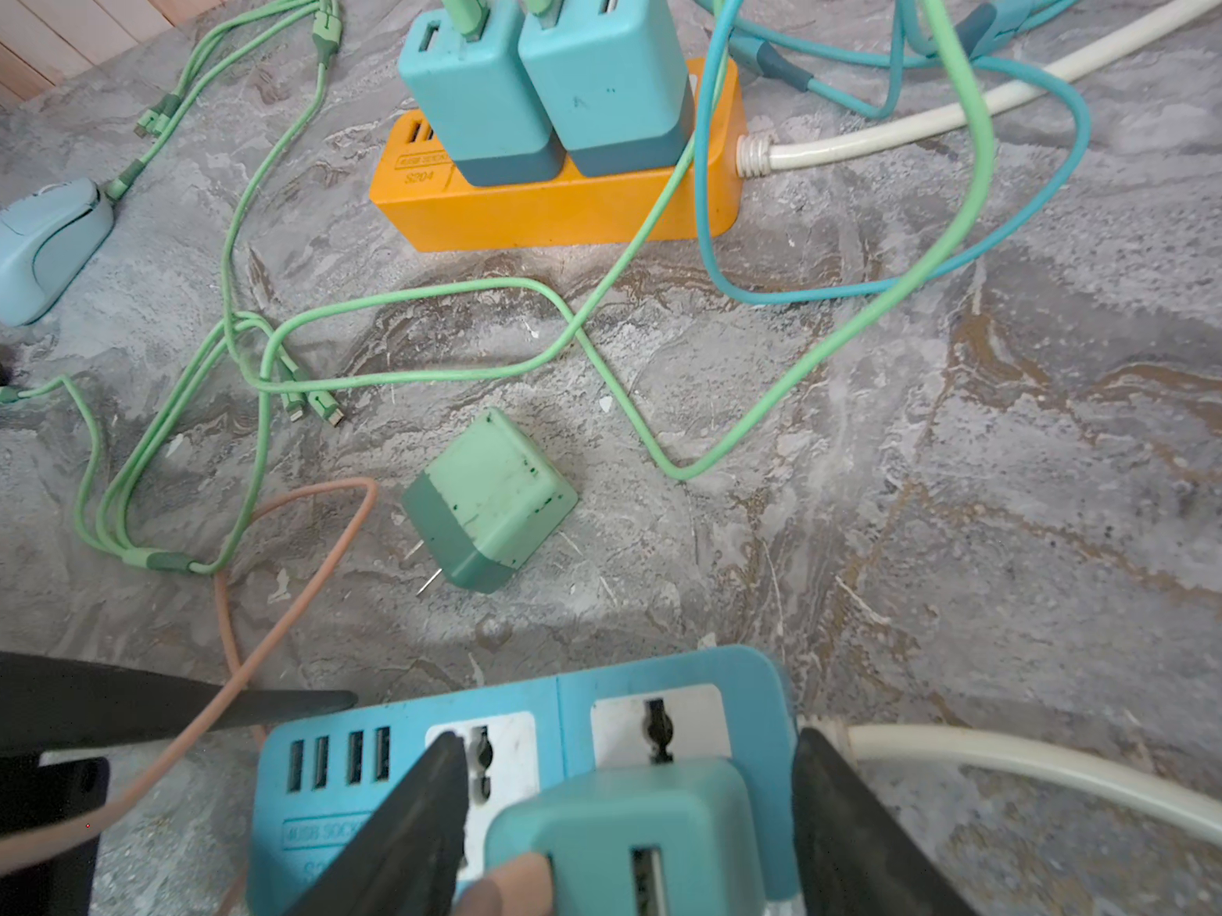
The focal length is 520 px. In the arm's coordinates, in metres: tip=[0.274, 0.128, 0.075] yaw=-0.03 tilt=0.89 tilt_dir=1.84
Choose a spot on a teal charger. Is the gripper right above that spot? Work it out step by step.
Teal charger: at (625, 837)
Going straight down, the gripper lands at: (637, 760)
Offset right in the picture ≈ 0.001 m
Offset up in the picture ≈ -0.009 m
Picture right, in the arm's axes = (cos(yaw), sin(yaw)) = (cos(-0.03), sin(-0.03)) = (1.000, -0.030)
Picture up, in the arm's axes = (-sin(yaw), cos(yaw)) = (0.030, 1.000)
Move = offset right * picture right + offset up * picture up = 0.001 * (1.000, -0.030) + (-0.009) * (0.030, 1.000) = (0.001, -0.009) m
Target = tip + move = (0.274, 0.128) + (0.001, -0.009) = (0.275, 0.119) m
Distance to move = sqrt(0.001^2 + (-0.009)^2) = 0.009 m
Lined up (within 0.02 m)? 0.009 < 0.02, so yes
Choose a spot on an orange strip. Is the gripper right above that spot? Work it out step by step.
Orange strip: at (561, 204)
Going straight down, the gripper lands at: (637, 760)
Offset right in the picture ≈ -0.045 m
Offset up in the picture ≈ 0.174 m
Picture right, in the arm's axes = (cos(yaw), sin(yaw)) = (cos(-0.03), sin(-0.03)) = (1.000, -0.030)
Picture up, in the arm's axes = (-sin(yaw), cos(yaw)) = (0.030, 1.000)
Move = offset right * picture right + offset up * picture up = -0.045 * (1.000, -0.030) + 0.174 * (0.030, 1.000) = (-0.040, 0.175) m
Target = tip + move = (0.274, 0.128) + (-0.040, 0.175) = (0.234, 0.303) m
Distance to move = sqrt((-0.040)^2 + 0.175^2) = 0.180 m
Lined up (within 0.02 m)? 0.180 >= 0.02, so no
